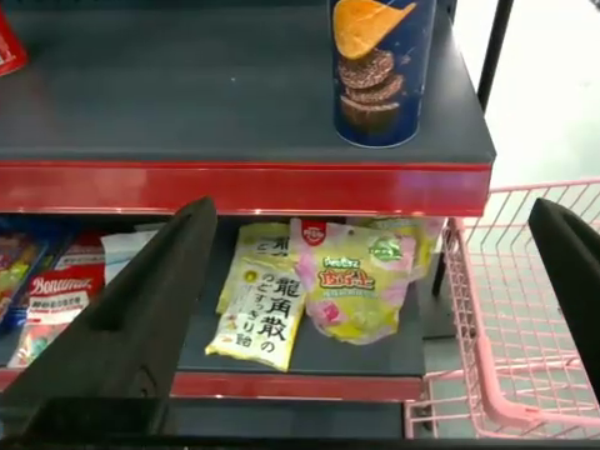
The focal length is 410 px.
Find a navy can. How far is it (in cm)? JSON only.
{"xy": [381, 26], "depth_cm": 23.2}
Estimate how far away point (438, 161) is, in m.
0.29
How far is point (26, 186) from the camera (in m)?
0.31
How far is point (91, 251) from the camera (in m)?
0.74
